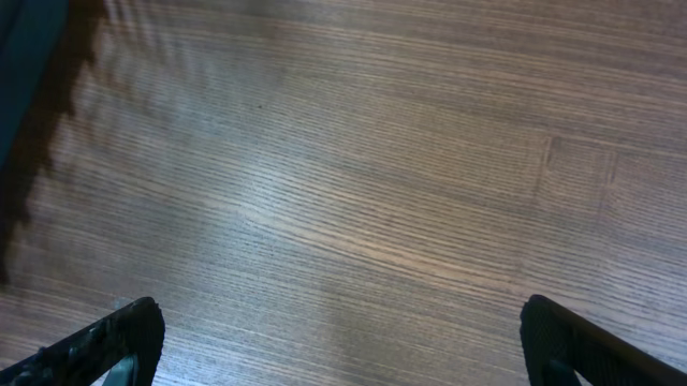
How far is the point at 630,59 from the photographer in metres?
0.201

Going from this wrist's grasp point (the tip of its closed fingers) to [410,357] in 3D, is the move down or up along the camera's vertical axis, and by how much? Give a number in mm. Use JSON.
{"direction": "down", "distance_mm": 57}

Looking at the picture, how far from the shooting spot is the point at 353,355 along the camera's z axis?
7.64 inches

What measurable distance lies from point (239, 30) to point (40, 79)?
0.450ft

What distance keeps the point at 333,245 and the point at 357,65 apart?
0.110 meters

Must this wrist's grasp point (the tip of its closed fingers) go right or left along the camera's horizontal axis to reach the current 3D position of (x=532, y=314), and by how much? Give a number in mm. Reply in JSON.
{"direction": "right", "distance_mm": 50}

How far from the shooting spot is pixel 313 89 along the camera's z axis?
0.214 metres

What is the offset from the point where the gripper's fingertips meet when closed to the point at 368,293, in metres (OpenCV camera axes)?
(0.015, 0.022, 0.102)

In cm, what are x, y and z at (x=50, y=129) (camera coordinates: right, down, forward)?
(-19.0, -4.2, 22.4)

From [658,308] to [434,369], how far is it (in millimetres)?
124

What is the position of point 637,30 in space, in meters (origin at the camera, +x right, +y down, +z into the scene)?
(0.173, -0.096, 0.203)

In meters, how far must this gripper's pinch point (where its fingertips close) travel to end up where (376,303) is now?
0.107

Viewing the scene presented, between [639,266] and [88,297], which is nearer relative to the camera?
[639,266]

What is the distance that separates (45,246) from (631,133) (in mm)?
357

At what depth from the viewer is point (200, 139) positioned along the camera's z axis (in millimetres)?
215

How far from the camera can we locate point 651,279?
187mm

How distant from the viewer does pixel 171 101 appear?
0.721 ft

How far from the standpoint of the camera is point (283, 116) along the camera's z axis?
0.699 feet

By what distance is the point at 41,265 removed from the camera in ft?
0.702

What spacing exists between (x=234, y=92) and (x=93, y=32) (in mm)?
109

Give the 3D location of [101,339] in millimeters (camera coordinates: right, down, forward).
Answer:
(-50, 30, 71)

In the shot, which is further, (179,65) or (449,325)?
(179,65)

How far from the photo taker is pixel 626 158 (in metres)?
0.195

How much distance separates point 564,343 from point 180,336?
19.8 centimetres

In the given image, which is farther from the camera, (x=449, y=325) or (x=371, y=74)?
(x=371, y=74)
